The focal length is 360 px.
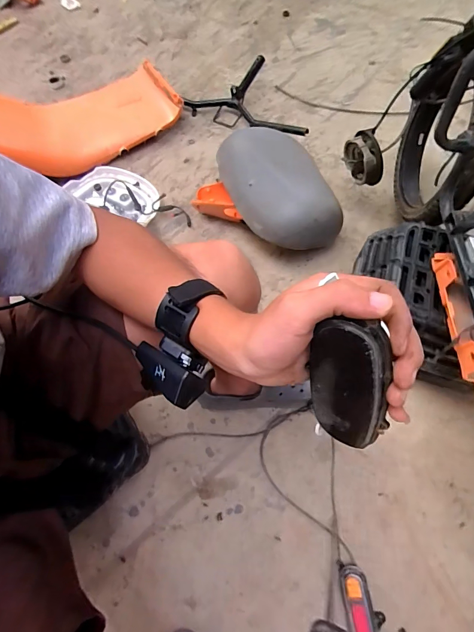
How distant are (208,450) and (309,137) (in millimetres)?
919

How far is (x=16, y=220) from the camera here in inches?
10.70

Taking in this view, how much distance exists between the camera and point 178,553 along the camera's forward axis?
0.689 m

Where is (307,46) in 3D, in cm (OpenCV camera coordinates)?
(25.2, -96.5, 121.5)

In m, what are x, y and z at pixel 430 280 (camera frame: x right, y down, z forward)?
(0.347, -0.065, 0.645)

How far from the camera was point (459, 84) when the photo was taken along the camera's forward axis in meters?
0.467

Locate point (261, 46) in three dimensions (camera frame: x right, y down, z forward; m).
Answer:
(0.088, -0.975, 1.228)

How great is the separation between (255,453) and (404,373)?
578 millimetres

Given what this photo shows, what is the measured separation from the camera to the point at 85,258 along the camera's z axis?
1.093 ft

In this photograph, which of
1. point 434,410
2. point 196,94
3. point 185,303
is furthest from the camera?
point 196,94

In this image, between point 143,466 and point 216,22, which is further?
point 216,22

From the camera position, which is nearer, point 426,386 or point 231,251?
point 231,251

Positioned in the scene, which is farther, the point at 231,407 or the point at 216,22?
the point at 216,22

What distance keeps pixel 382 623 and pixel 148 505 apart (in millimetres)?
445

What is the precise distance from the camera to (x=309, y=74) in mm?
1193

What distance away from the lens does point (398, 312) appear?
0.225 meters

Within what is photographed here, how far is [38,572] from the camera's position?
15.90 inches

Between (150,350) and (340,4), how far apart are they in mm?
1697

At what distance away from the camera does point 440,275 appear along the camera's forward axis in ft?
2.025

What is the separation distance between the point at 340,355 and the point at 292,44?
4.620 feet

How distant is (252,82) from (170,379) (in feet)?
3.889

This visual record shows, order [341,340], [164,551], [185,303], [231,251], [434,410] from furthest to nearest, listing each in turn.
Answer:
[434,410] → [164,551] → [231,251] → [185,303] → [341,340]

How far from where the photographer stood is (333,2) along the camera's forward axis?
4.393ft
